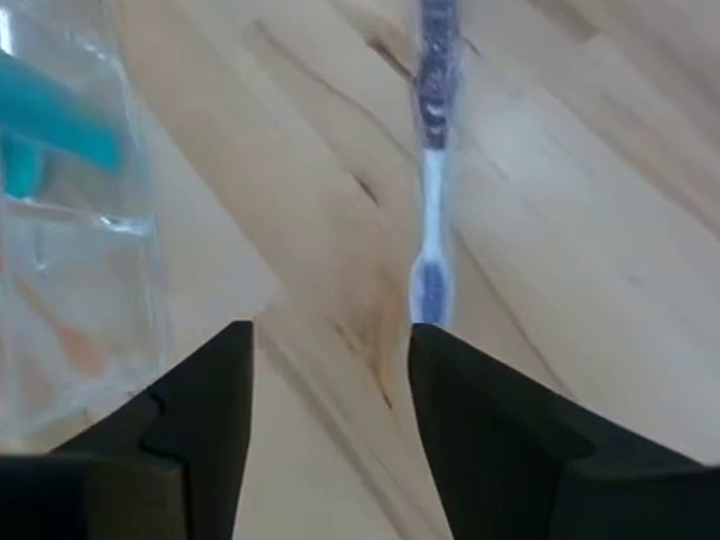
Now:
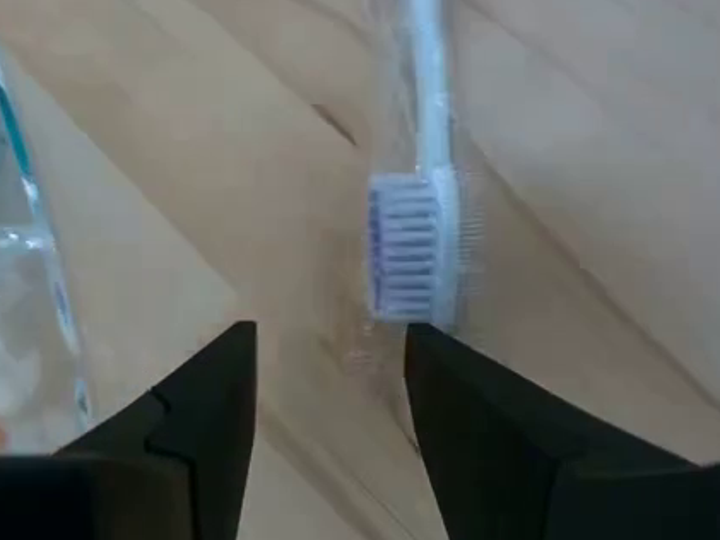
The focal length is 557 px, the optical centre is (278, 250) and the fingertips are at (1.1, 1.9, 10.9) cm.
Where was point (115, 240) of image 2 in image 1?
[202, 238]
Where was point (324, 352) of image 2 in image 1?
[337, 334]
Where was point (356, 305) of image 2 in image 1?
[364, 306]
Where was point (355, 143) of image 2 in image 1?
[377, 204]
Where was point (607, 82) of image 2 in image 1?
[540, 203]
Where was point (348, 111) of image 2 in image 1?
[377, 185]
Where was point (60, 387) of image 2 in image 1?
[145, 335]
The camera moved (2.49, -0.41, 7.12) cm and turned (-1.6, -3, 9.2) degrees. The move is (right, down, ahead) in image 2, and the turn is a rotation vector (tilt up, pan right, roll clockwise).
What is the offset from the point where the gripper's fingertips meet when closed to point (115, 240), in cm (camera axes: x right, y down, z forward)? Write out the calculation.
Match in image 1: (202, 238)
Lens distortion: small
Corrected for the turn = (202, 238) rotated by (1.6, 3, -9.2) degrees = (229, 233)
Parallax in x = 229 - 115 = 114 px
Pixels from centre = 229 - 278 = -49 px
Depth = (focal length * move right - pixels from centre * move ahead) / parallax = (557 * 2.49 - (-49) * 7.12) / 114 = (1386.93 - (-348.88)) / 114 = 1735.81 / 114 = 15.2 cm
Right of the camera = (x - centre x) * depth / focal length = (115 - 278) * 15.2 / 557 = -4.4 cm
Down from the camera = (y - centre y) * depth / focal length = (240 - 250) * 15.2 / 557 = -0.3 cm
Offset = (right, down, depth) - fingertips = (-4.4, -0.3, 15.2) - (1.1, 1.9, 10.9) = (-5.5, -2.2, 4.3) cm
Between the fingers? no
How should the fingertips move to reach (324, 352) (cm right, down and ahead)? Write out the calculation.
Match in image 1: (337, 334)
Lens distortion: small
Corrected for the turn = (337, 334) rotated by (1.6, 3, -9.2) degrees = (378, 306)
Parallax in x = 378 - 324 = 54 px
Pixels from centre = 378 - 278 = 100 px
Depth = (focal length * move right - pixels from centre * move ahead) / parallax = (557 * 2.49 - 100 * 7.12) / 54 = (1386.93 - 712) / 54 = 674.93 / 54 = 12.5 cm
Right of the camera = (x - centre x) * depth / focal length = (324 - 278) * 12.5 / 557 = 1.0 cm
Down from the camera = (y - centre y) * depth / focal length = (352 - 250) * 12.5 / 557 = 2.3 cm
Offset = (right, down, depth) - fingertips = (1.0, 2.3, 12.5) - (1.1, 1.9, 10.9) = (-0.1, 0.4, 1.6) cm
Between the fingers? maybe
